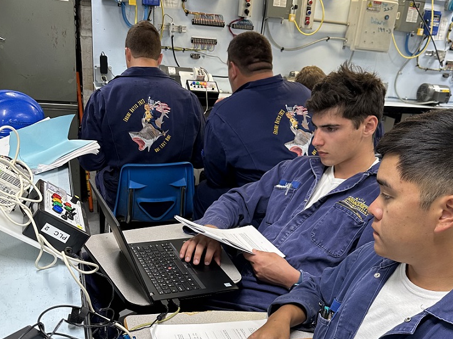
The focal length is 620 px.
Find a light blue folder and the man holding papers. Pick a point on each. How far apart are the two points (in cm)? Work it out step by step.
Light blue folder: pixel (46, 142), depth ~ 170.9 cm
Man holding papers: pixel (284, 219), depth ~ 156.7 cm
Offset in the image plane ~ 68.5 cm
Depth offset = 170.9 - 156.7 = 14.2 cm
Distance = sqrt(offset in the image plane**2 + depth offset**2) = sqrt(68.5**2 + 14.2**2) = 70.0 cm
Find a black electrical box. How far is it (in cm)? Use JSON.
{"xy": [58, 219], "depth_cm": 116.9}
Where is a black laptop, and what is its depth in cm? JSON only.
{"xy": [166, 265], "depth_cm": 136.3}
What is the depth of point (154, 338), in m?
1.103
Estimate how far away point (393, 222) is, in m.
1.007
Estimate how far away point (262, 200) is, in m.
1.678
